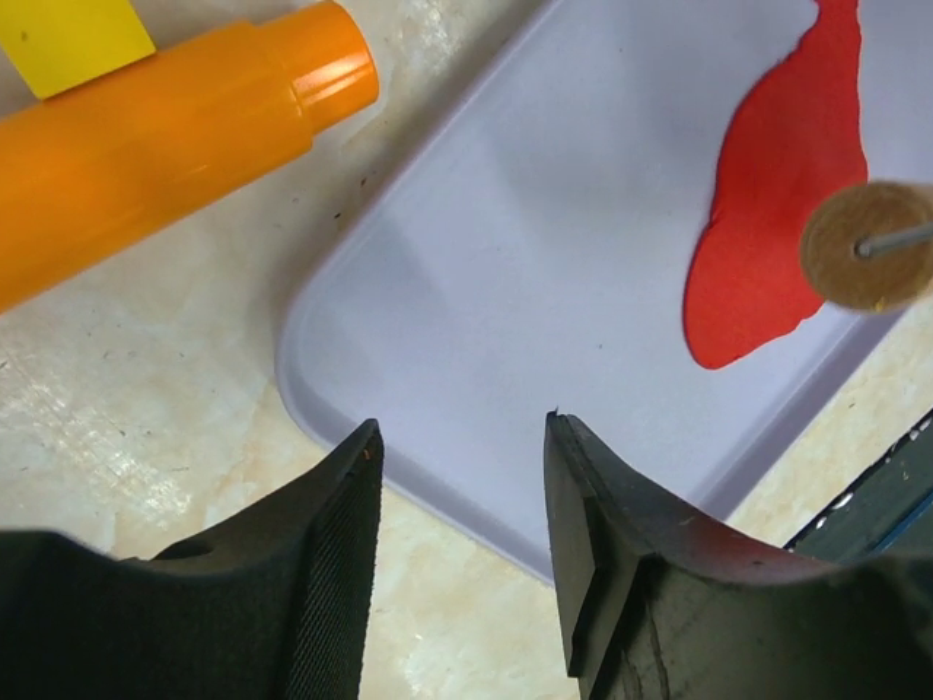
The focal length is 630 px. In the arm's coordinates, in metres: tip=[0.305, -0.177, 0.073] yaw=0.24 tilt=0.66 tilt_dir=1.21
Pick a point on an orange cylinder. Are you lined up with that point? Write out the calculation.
Orange cylinder: pixel (13, 204)
Where the gripper would land if it went straight down: (398, 353)
Gap right in the image ~ -0.086 m
Gap up in the image ~ 0.054 m
Image right, in the arm's axes = (cos(yaw), sin(yaw)) = (cos(0.24), sin(0.24)) = (0.971, 0.238)
Image up, in the arm's axes = (-sin(yaw), cos(yaw)) = (-0.238, 0.971)
Move = gap right * image right + gap up * image up = -0.086 * (0.971, 0.238) + 0.054 * (-0.238, 0.971) = (-0.096, 0.032) m
New position = tip + move = (0.305, -0.177) + (-0.096, 0.032) = (0.209, -0.145) m
Distance to move = sqrt((-0.096)**2 + 0.032**2) = 0.101 m
Lined up (within 0.02 m)? 0.101 >= 0.02, so no
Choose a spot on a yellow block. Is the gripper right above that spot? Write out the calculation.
Yellow block: pixel (69, 40)
Where the gripper would land if it went straight down: (398, 353)
Gap right in the image ~ -0.071 m
Gap up in the image ~ 0.083 m
Image right, in the arm's axes = (cos(yaw), sin(yaw)) = (cos(0.24), sin(0.24)) = (0.971, 0.238)
Image up, in the arm's axes = (-sin(yaw), cos(yaw)) = (-0.238, 0.971)
Move = gap right * image right + gap up * image up = -0.071 * (0.971, 0.238) + 0.083 * (-0.238, 0.971) = (-0.089, 0.064) m
New position = tip + move = (0.305, -0.177) + (-0.089, 0.064) = (0.216, -0.113) m
Distance to move = sqrt((-0.089)**2 + 0.064**2) = 0.110 m
Lined up (within 0.02 m)? 0.110 >= 0.02, so no
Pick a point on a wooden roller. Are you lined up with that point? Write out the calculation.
Wooden roller: pixel (872, 283)
Where the gripper would land if it went straight down: (398, 353)
Gap right in the image ~ 0.084 m
Gap up in the image ~ 0.035 m
Image right, in the arm's axes = (cos(yaw), sin(yaw)) = (cos(0.24), sin(0.24)) = (0.971, 0.238)
Image up, in the arm's axes = (-sin(yaw), cos(yaw)) = (-0.238, 0.971)
Move = gap right * image right + gap up * image up = 0.084 * (0.971, 0.238) + 0.035 * (-0.238, 0.971) = (0.073, 0.054) m
New position = tip + move = (0.305, -0.177) + (0.073, 0.054) = (0.378, -0.123) m
Distance to move = sqrt(0.073**2 + 0.054**2) = 0.091 m
Lined up (within 0.02 m)? 0.091 >= 0.02, so no
